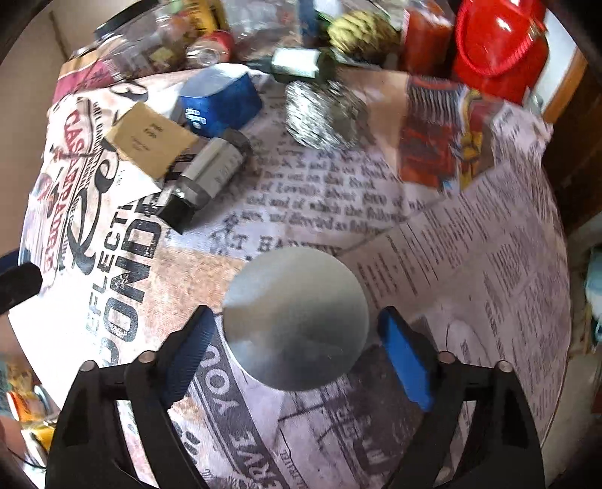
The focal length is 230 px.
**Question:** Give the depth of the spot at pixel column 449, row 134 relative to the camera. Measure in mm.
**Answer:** About 149 mm

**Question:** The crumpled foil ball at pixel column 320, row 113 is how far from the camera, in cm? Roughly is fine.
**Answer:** About 12 cm

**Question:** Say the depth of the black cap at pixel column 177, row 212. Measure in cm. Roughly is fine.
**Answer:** About 12 cm

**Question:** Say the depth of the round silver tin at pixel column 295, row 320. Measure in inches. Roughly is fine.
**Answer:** About 4 in

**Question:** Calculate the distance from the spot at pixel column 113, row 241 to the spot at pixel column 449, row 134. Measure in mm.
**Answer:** About 302 mm

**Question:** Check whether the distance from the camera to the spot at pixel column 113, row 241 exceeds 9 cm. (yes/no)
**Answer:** Yes

